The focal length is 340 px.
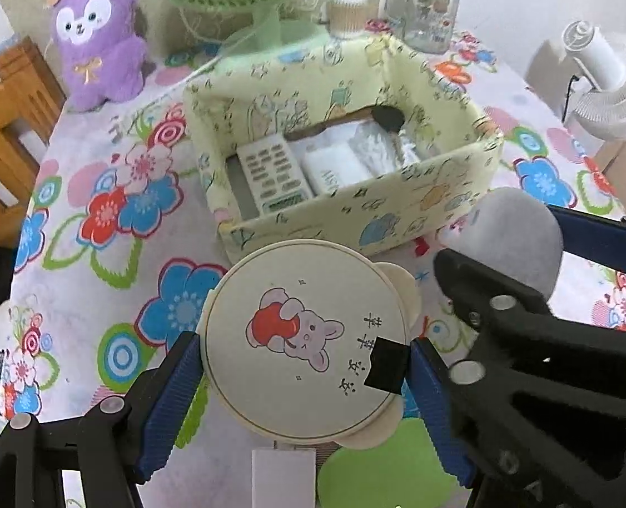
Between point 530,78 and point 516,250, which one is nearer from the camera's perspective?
point 516,250

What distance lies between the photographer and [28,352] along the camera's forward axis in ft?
0.752

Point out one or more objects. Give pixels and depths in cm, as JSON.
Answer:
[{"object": "purple plush toy", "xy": [98, 33], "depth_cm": 30.5}, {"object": "light green rounded plastic case", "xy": [383, 488], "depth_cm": 18.2}, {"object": "small white square block", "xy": [283, 482], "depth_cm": 17.4}, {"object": "flowered tablecloth", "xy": [104, 249], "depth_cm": 28.1}]

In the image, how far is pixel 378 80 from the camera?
29.7 centimetres

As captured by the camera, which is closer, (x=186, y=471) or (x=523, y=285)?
(x=523, y=285)

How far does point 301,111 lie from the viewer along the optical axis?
29.2 centimetres

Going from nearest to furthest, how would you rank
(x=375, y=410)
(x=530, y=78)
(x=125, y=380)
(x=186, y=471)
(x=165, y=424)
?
(x=165, y=424), (x=375, y=410), (x=186, y=471), (x=125, y=380), (x=530, y=78)

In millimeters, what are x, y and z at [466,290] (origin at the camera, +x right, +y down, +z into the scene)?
(49, 12, 101)

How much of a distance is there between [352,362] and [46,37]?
0.611 metres

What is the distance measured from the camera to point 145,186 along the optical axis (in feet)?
1.032

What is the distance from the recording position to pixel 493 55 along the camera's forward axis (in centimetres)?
43.4

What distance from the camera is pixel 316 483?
0.612 ft

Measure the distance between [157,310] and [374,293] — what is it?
0.200m

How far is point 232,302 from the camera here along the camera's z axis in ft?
0.390

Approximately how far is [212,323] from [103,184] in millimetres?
302

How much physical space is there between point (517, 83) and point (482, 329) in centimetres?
49.3

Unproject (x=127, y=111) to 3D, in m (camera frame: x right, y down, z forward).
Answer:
(-0.251, -0.194, 0.385)

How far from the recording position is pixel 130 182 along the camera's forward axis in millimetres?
320
